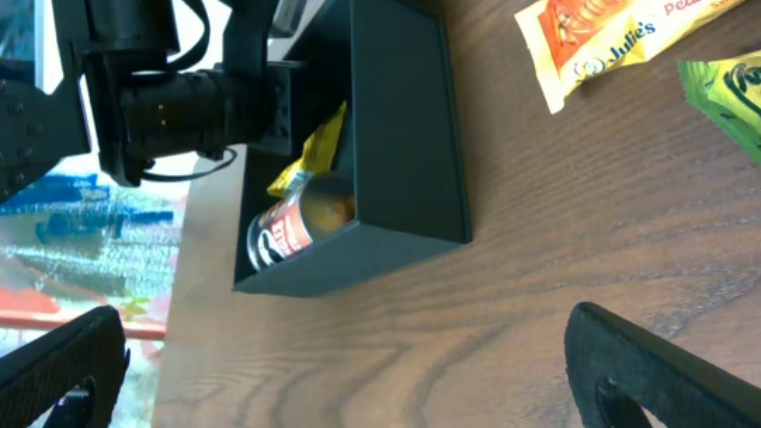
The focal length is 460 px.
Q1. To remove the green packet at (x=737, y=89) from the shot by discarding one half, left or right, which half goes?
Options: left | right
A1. right

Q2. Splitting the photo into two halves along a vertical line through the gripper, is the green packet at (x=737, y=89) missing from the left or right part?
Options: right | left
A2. left

